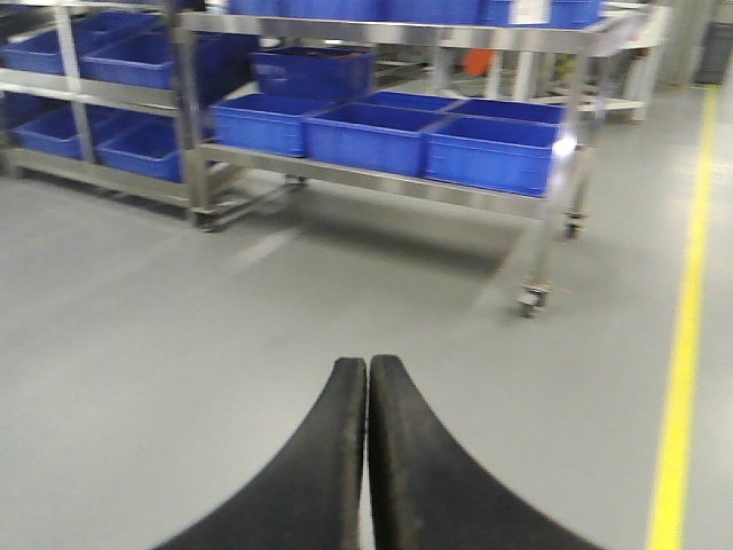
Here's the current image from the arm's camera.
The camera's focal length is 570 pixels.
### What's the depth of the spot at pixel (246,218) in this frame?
~2.681 m

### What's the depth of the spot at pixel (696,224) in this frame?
~2.680 m

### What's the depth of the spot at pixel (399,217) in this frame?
~2.722 m

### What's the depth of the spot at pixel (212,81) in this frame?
~2.491 m

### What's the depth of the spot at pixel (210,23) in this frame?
~2.116 m

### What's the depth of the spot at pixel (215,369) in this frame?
~1.636 m

